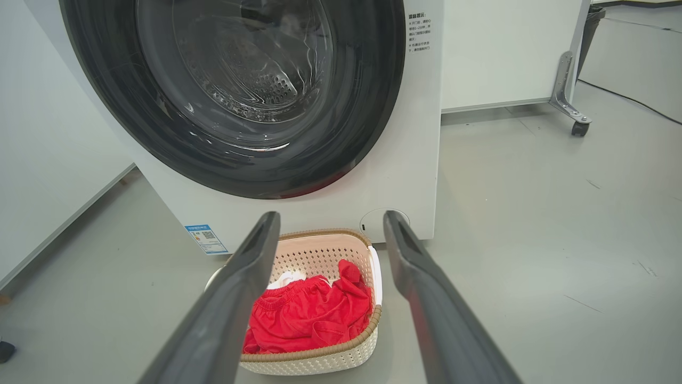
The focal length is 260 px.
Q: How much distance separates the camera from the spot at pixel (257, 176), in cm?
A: 48.6cm.
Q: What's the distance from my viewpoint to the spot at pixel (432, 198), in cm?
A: 53.9cm.
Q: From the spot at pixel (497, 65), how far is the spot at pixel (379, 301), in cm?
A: 92.4cm.
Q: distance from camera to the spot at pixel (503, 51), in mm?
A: 842mm.
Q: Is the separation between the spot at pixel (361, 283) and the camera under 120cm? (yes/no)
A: Yes.
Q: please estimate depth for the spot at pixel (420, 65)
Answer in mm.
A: 380mm.
